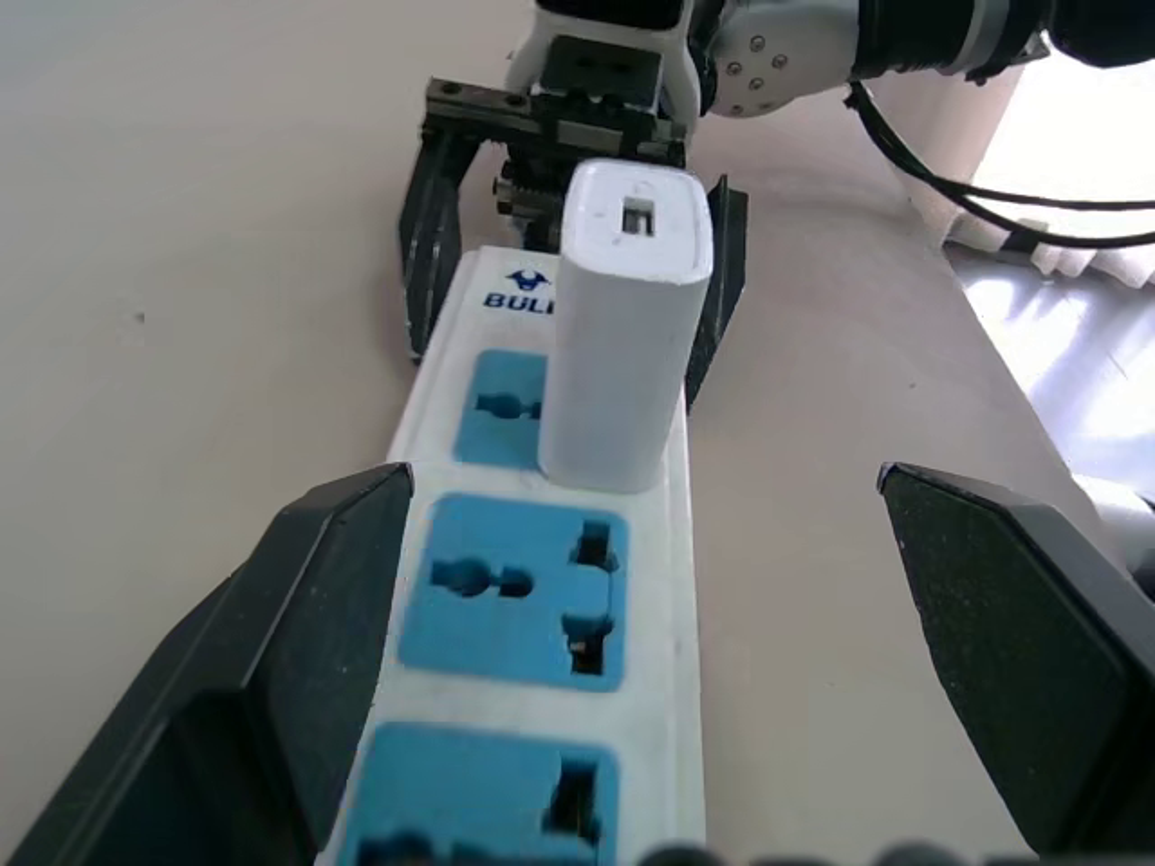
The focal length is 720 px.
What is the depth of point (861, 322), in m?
0.239
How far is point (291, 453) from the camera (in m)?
0.171
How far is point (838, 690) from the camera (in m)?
0.139
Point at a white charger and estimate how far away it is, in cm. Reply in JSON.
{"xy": [636, 269], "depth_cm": 10.6}
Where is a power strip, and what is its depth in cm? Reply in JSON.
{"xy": [535, 722], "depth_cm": 10.2}
